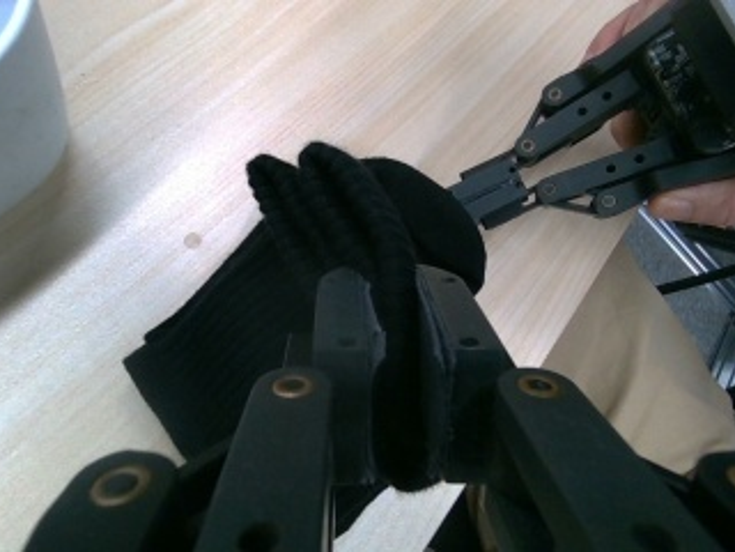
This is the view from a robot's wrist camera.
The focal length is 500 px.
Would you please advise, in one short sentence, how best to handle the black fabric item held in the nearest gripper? Please hold it gently but securely, so the soft layers stay together and don't slip.
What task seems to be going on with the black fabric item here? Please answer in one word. Folding
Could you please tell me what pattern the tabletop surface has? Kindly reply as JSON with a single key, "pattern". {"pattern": "wood grain"}
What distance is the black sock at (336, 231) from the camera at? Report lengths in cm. 13.0
